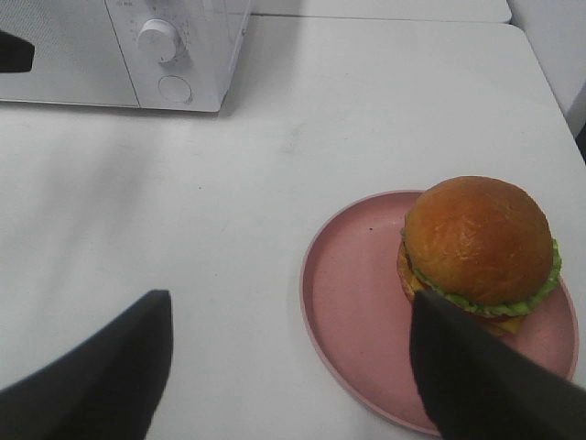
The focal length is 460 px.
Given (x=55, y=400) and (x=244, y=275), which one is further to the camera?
(x=244, y=275)

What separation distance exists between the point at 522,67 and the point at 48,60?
1.854ft

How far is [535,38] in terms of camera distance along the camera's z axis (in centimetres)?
62.5

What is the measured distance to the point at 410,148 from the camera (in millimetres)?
501

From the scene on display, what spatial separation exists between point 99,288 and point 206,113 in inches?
9.45

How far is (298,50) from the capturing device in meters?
0.625

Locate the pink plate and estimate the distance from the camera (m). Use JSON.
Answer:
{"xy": [352, 302], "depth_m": 0.375}

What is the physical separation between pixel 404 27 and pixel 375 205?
14.00 inches

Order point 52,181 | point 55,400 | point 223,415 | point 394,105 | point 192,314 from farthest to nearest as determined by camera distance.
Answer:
point 394,105 → point 52,181 → point 192,314 → point 223,415 → point 55,400

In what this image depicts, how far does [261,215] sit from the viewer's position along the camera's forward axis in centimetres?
44.3

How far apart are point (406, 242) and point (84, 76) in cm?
38.9

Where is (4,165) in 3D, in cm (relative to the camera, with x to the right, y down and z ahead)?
(-30.7, -3.9, 49.1)

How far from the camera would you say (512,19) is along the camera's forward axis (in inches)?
27.47

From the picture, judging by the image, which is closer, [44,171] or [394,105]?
[44,171]

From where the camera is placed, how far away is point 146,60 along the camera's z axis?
0.474m

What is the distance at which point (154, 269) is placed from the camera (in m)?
0.406

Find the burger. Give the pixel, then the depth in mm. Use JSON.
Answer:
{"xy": [477, 248], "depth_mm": 278}

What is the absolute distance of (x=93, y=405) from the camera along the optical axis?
0.073m

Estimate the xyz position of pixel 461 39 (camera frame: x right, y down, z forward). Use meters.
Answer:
(0.233, -0.224, 0.637)
